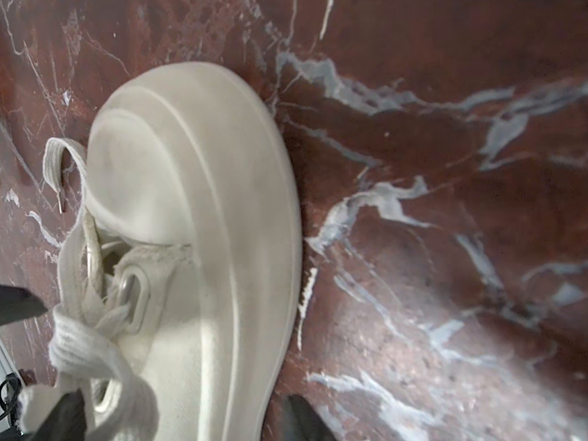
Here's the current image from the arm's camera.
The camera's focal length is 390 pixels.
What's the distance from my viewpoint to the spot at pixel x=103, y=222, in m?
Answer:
Roughly 0.133 meters from the viewpoint.
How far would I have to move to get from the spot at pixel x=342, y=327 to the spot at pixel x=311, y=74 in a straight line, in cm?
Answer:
Somewhere around 7.9 centimeters.
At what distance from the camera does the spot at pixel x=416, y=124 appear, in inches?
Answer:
Estimated at 4.6 inches.
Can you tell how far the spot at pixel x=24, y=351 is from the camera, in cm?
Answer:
I'd say 41.9 centimeters.
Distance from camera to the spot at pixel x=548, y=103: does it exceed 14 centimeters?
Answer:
no
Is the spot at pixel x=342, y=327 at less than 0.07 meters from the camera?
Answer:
no
